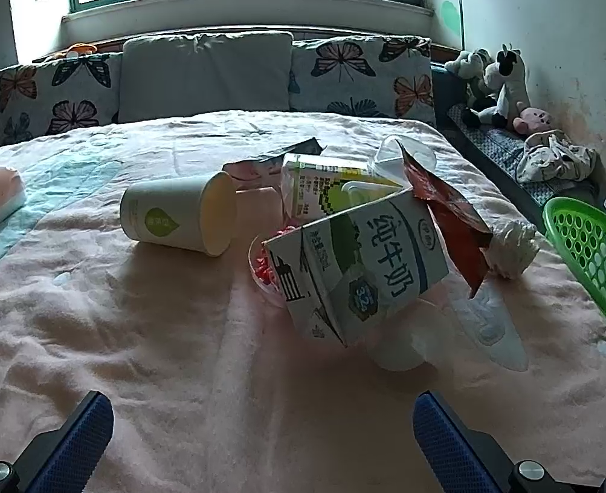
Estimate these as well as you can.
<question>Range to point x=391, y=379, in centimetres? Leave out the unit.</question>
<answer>21.8</answer>
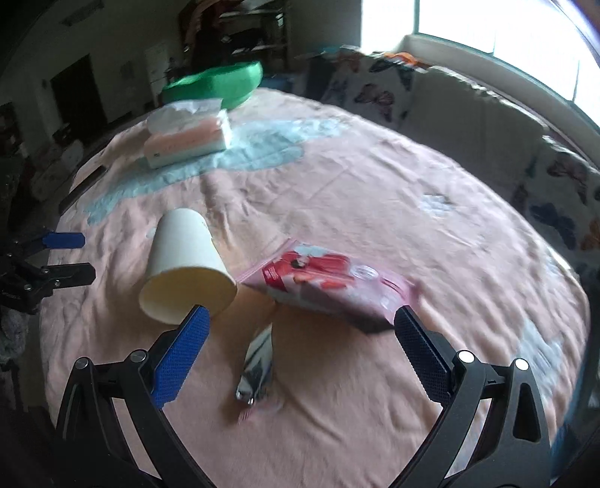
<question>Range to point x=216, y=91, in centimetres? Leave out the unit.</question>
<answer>39.0</answer>
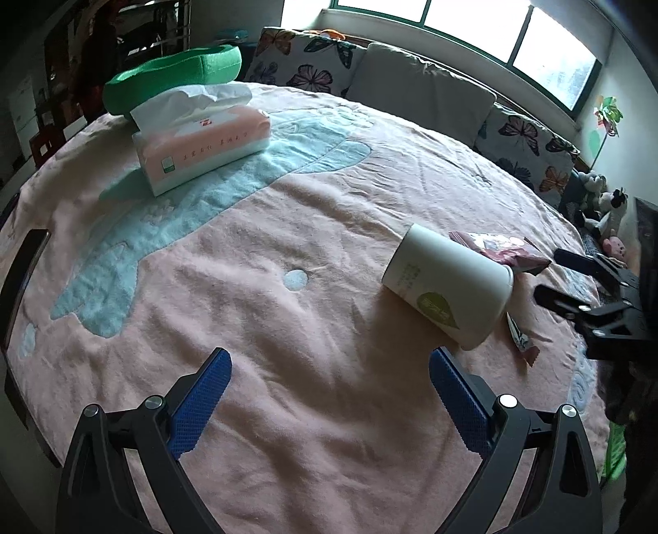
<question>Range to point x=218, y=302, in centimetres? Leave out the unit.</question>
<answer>17.1</answer>
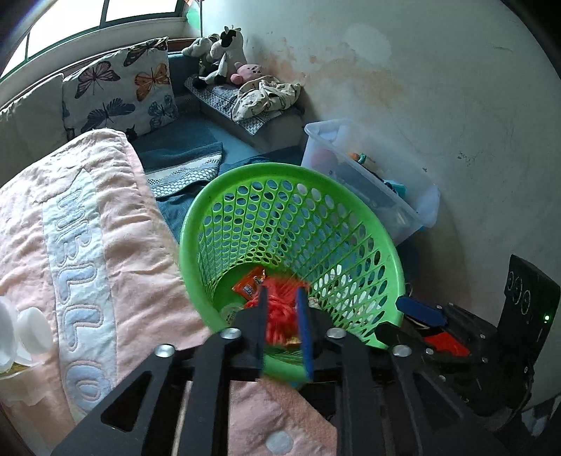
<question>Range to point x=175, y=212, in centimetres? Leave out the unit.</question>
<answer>56.7</answer>
